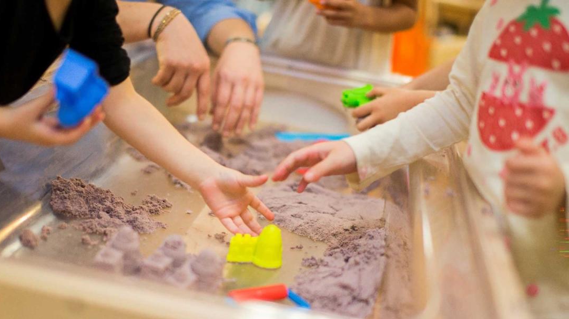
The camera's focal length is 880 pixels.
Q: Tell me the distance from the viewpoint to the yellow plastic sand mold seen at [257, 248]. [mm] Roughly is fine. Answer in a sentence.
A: The scene depth at the yellow plastic sand mold seen at [257, 248] is 1038 mm.
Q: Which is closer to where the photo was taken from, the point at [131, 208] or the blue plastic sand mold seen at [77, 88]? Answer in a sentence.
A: Between the point at [131, 208] and the blue plastic sand mold seen at [77, 88], the one that comes first in depth is the blue plastic sand mold seen at [77, 88].
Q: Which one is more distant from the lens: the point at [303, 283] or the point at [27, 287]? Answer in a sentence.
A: Of the pair the point at [303, 283] and the point at [27, 287], the one farther out is the point at [303, 283].
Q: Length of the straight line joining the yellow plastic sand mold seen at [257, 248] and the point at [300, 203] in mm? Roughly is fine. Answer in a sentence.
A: The vector from the yellow plastic sand mold seen at [257, 248] to the point at [300, 203] has a length of 151 mm.
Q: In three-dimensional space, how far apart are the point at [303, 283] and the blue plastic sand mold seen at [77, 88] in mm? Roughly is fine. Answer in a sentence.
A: The segment joining the point at [303, 283] and the blue plastic sand mold seen at [77, 88] has a length of 345 mm.
